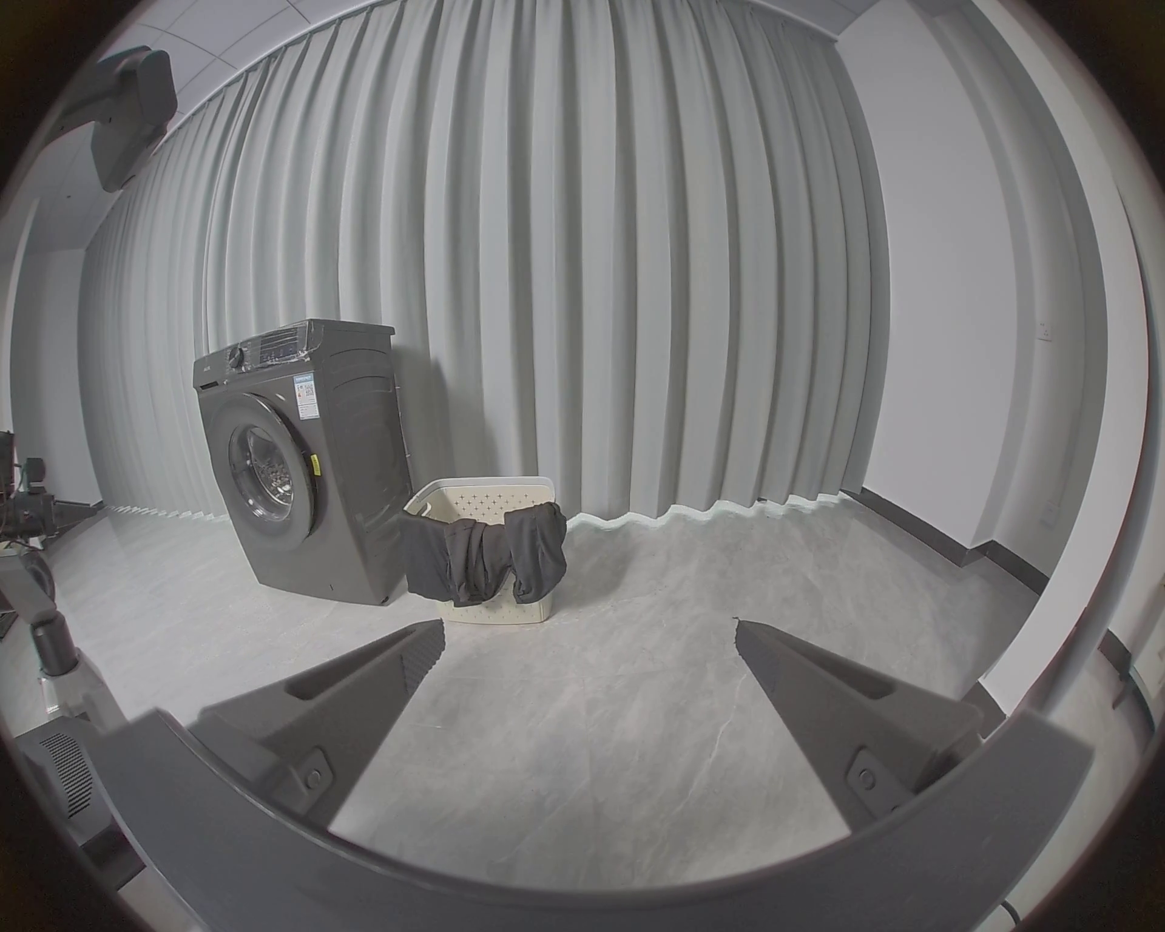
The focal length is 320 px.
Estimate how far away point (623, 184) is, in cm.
93.6
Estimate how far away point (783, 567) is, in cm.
99.5
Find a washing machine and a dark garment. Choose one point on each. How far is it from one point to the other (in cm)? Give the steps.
Washing machine: at (301, 412), depth ≈ 62.0 cm
Dark garment: at (536, 532), depth ≈ 68.0 cm
Difference in the image plane ≈ 66.2 cm
Depth difference = 68.0 − 62.0 = 6.0 cm
Straight-line distance = √(difference in the image plane² + depth difference²) = √(66.2² + 6.0²) = 66.5 cm
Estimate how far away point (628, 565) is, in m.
1.08
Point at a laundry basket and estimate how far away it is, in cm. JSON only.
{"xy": [446, 500], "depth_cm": 92.7}
